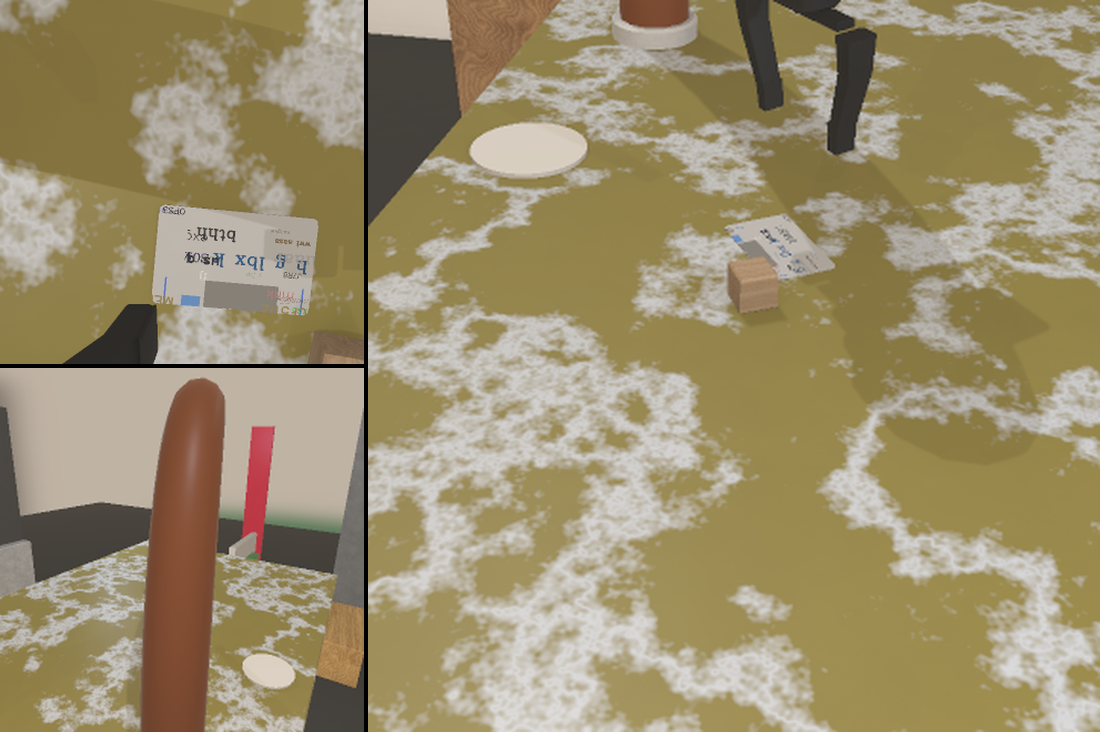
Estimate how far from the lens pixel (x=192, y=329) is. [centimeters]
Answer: 25.3 cm
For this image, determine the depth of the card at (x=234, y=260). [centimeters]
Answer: 24.5 cm
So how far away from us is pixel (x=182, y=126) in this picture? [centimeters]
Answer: 24.0 cm
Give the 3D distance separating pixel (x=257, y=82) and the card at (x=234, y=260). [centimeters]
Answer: 9.6 cm
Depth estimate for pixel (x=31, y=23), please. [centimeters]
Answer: 24.1 cm
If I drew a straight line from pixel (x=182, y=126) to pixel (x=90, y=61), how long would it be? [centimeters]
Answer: 5.8 cm
